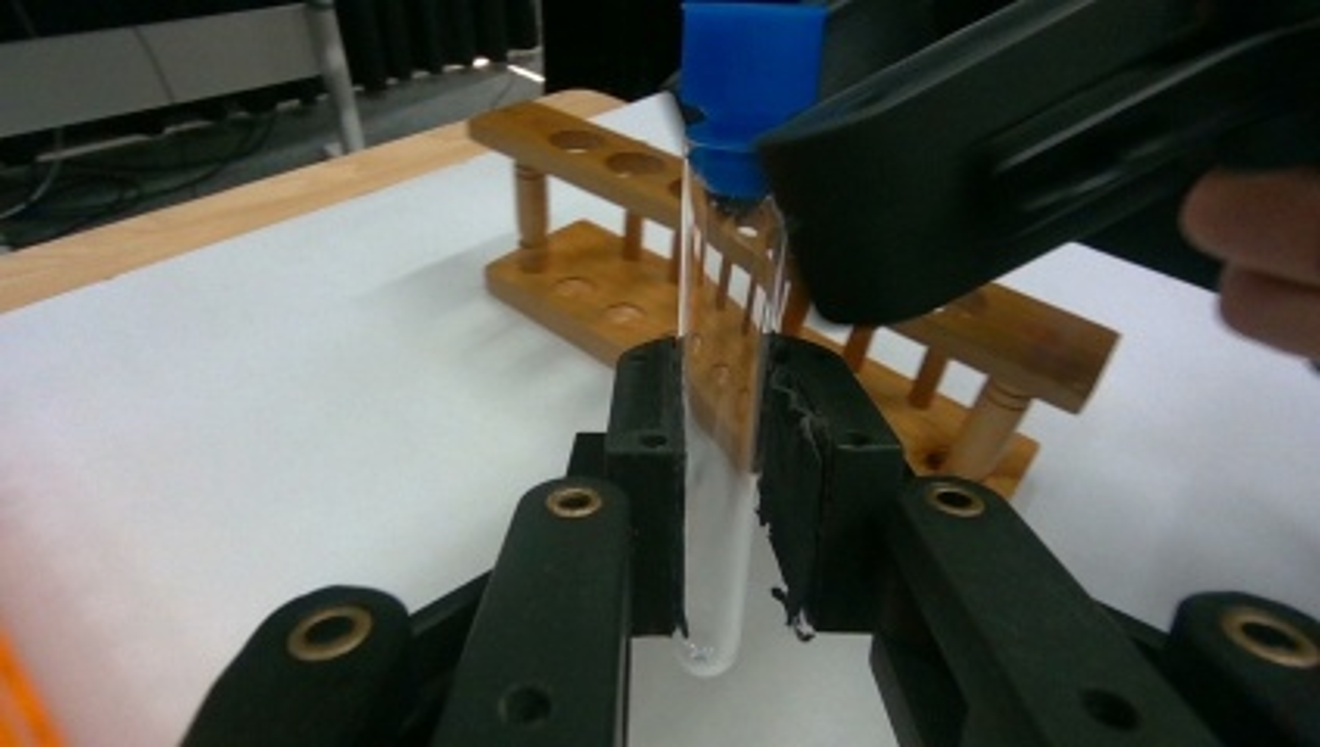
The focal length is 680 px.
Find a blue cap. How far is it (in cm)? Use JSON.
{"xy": [754, 42], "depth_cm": 6.2}
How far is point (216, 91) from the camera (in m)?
1.45
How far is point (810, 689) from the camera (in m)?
0.19
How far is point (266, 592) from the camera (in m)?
0.20
